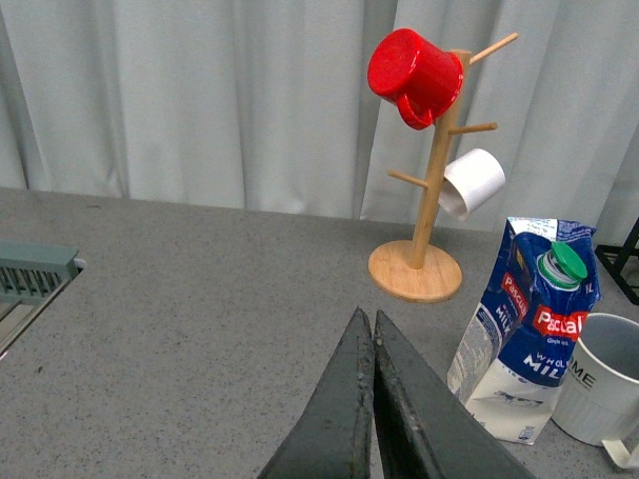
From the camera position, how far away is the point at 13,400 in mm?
390

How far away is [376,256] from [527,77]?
315mm

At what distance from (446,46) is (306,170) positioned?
0.872ft

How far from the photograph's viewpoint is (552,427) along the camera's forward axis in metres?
0.396

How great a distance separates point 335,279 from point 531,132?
36.3cm

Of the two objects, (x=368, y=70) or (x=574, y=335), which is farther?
(x=368, y=70)

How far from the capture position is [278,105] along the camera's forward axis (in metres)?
0.631

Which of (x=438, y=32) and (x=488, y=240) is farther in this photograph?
(x=488, y=240)

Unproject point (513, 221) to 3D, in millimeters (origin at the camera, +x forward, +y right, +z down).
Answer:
(317, 147, -14)

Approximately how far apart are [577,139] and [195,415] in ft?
2.040

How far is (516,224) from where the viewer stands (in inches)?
12.38

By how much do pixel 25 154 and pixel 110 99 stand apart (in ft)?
0.664

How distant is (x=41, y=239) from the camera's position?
2.017ft

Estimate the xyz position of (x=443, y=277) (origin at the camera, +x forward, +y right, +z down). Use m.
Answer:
(0.569, 0.169, 0.052)

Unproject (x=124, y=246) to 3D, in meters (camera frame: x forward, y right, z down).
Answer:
(0.609, -0.281, 0.011)

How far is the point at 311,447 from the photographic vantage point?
6.0 cm

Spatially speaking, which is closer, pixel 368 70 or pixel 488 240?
pixel 368 70

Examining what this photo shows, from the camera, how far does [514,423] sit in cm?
36.0

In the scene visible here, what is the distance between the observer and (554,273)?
285mm

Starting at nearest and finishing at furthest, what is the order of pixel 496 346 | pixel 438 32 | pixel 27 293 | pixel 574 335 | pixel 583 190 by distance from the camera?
pixel 574 335 → pixel 496 346 → pixel 438 32 → pixel 27 293 → pixel 583 190

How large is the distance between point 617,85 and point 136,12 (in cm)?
66.3

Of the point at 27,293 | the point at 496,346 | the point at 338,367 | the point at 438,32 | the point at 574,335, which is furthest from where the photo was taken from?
the point at 27,293

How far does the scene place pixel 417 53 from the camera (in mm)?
382
